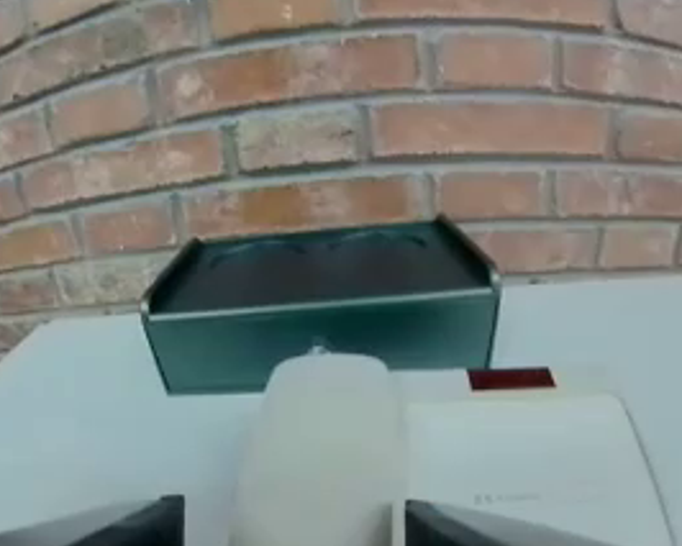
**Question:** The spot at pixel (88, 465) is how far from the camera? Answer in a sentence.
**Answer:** Relative to the camera, the spot at pixel (88, 465) sits at a depth of 210 mm.

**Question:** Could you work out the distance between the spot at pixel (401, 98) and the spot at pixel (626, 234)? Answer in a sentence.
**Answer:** The 3D distance between the spot at pixel (401, 98) and the spot at pixel (626, 234) comes to 286 mm.

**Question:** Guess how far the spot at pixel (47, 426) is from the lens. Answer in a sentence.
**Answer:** Measured from the camera, the spot at pixel (47, 426) is 242 mm away.

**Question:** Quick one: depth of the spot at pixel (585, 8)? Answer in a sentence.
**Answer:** The spot at pixel (585, 8) is at a depth of 301 mm.

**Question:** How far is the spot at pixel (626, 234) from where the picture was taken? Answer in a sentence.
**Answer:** The spot at pixel (626, 234) appears at a camera distance of 389 mm.

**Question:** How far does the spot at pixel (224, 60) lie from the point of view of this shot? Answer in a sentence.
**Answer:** The distance between the lens and the spot at pixel (224, 60) is 313 mm.

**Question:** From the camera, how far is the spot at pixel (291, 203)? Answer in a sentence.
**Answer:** Measured from the camera, the spot at pixel (291, 203) is 368 mm away.

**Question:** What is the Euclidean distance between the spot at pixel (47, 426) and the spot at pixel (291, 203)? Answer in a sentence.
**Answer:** The distance of the spot at pixel (47, 426) from the spot at pixel (291, 203) is about 293 mm.

